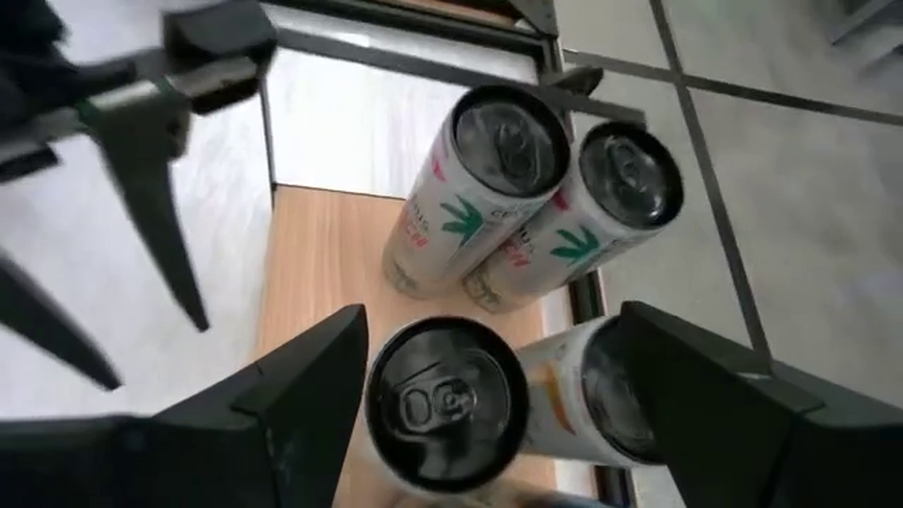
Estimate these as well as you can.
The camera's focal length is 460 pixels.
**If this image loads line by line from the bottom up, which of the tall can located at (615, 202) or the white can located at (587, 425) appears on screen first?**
the white can

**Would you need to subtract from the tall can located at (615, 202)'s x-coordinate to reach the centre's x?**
yes

